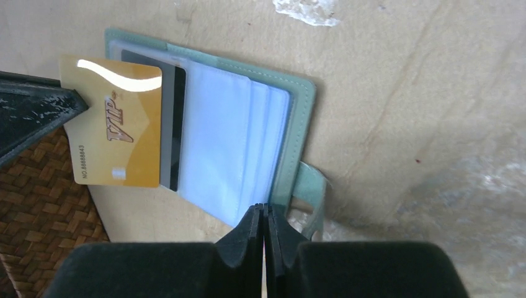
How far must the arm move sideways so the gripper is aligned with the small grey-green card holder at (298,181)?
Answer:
That's 2.0 cm to the right.
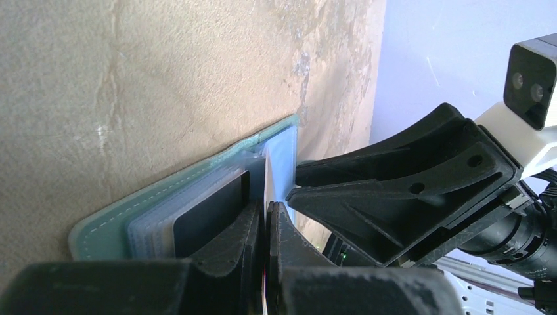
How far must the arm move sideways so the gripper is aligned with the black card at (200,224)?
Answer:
That's 2.8 cm to the left.
